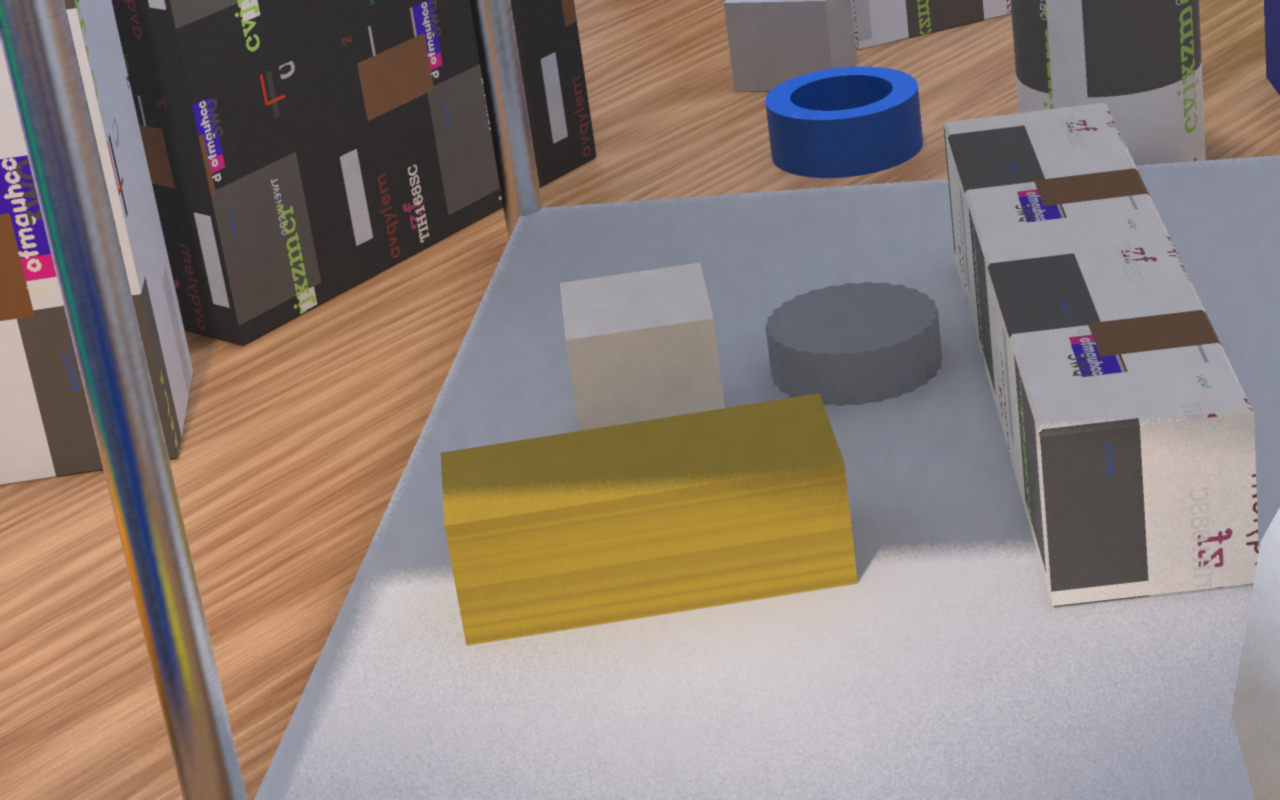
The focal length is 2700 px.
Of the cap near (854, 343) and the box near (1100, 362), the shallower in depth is the box.
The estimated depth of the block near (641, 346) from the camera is 0.620 m.
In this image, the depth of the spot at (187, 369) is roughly 0.745 m.
